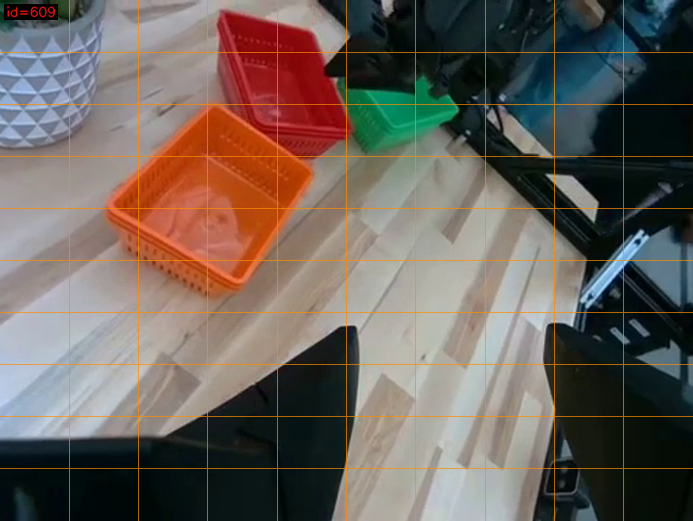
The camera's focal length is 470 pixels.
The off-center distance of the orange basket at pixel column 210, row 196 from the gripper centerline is 8.1 inches left.
